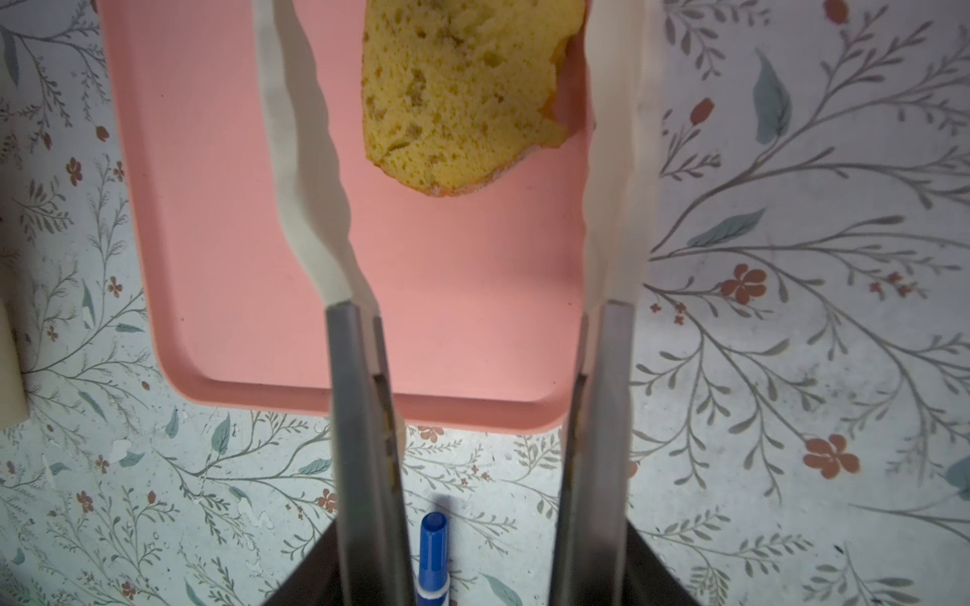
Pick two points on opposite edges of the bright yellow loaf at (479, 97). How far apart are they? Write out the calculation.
Real span ≈ 8.1 cm
Opposite edges: (362, 97), (553, 97)
Span in the image = 553 - 362 = 191 px
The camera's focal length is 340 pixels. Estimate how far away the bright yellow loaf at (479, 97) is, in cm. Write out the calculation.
Depth = focal length * real span / span in the image = 340 * 8.1 / 191 = 14.4 cm
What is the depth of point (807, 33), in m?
0.126
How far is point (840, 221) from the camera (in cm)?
13.0
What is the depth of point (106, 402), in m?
0.259
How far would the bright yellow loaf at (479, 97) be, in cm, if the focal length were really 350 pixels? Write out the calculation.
Depth = focal length * real span / span in the image = 350 * 8.1 / 191 = 14.8 cm
